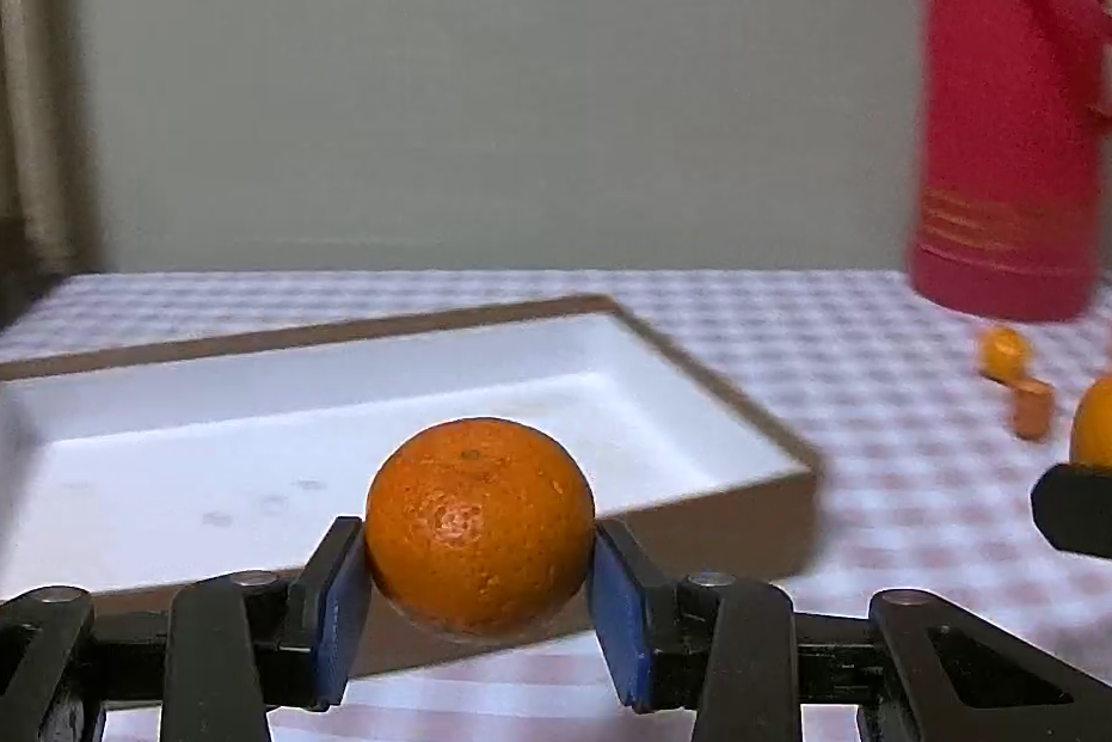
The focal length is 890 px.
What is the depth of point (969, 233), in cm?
54.6
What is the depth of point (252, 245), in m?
0.757
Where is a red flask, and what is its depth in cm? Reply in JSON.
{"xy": [1021, 105], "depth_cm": 49.7}
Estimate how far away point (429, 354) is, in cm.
45.9
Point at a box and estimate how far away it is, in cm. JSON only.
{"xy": [133, 472], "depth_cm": 38.9}
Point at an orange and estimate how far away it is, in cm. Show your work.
Pixel: (478, 526)
Endpoints: (366, 523), (593, 531)
Span in pixels = √((593 − 366)² + (531 − 523)²) = 227 px
True span ≈ 3.7 cm
Depth = focal length × true span ÷ span in pixels = 890 × 3.7 ÷ 227 = 14.5 cm
